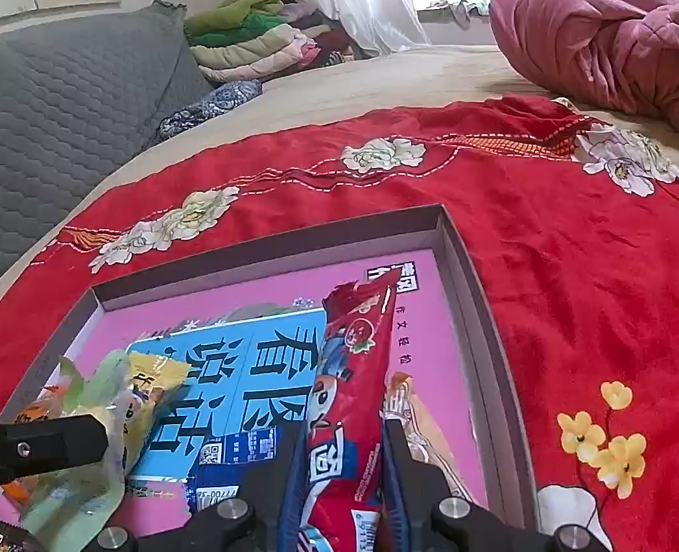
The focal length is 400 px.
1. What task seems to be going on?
picking up or placing packaged snacks
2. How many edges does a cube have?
twelve
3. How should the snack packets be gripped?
Grip them gently so the wrappers don't burst and the contents aren't crushed.
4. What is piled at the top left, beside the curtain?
folded clothes or bedding
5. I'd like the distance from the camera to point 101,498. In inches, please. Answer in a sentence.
The estimated depth of point 101,498 from the camera is 4.8 inches.
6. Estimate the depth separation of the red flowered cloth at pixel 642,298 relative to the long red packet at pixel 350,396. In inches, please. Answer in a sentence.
The red flowered cloth at pixel 642,298 is farther from the camera than the long red packet at pixel 350,396 by 2.6 inches.
